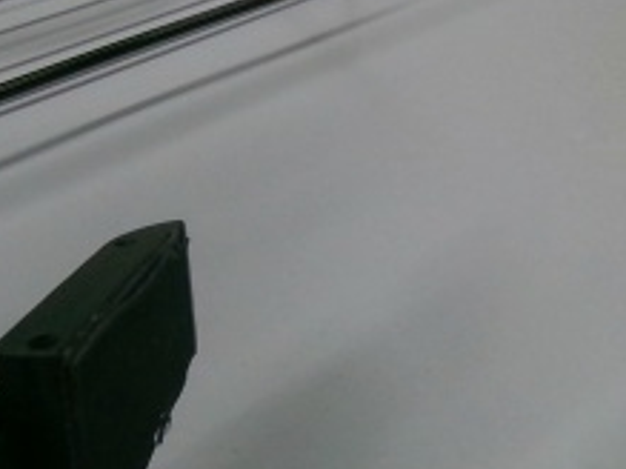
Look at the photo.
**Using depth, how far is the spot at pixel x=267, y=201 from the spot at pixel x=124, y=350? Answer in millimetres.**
~105 millimetres

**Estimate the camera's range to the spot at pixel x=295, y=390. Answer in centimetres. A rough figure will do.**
It's 15 centimetres away.

